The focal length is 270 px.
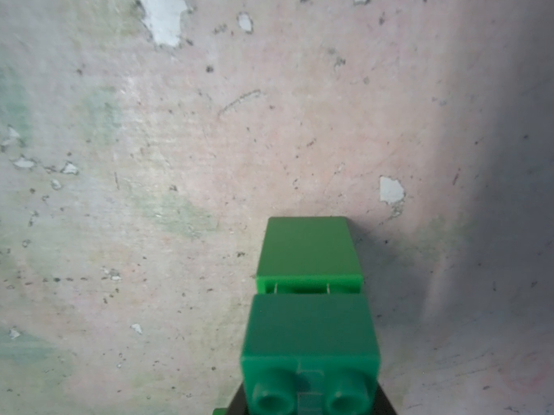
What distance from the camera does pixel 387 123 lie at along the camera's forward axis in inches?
3.82

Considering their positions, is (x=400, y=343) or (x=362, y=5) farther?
(x=400, y=343)

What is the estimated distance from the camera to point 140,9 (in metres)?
0.091

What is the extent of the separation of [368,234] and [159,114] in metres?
0.091

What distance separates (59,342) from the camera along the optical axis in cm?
14.9

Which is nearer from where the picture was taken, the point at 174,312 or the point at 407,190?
the point at 407,190

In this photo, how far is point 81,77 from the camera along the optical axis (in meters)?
0.100

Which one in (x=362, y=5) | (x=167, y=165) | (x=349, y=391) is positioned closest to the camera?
(x=349, y=391)

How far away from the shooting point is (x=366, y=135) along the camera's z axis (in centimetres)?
9.9

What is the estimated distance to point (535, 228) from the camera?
0.107m

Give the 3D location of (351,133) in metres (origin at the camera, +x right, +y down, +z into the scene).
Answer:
(0.028, -0.025, 0.099)

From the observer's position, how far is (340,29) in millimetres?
88

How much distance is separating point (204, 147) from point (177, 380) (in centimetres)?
12.7

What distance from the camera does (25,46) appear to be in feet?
0.322

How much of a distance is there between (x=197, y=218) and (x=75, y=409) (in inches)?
5.97

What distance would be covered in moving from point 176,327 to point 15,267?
2.91 inches

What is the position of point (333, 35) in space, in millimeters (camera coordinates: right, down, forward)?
(19, -51, 89)

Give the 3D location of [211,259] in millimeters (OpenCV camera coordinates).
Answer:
(-28, 22, 123)

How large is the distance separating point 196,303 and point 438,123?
0.127m

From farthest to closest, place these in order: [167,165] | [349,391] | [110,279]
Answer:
[110,279] → [167,165] → [349,391]

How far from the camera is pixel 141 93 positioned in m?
0.100

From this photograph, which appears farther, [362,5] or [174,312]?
[174,312]

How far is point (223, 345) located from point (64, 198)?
0.311ft
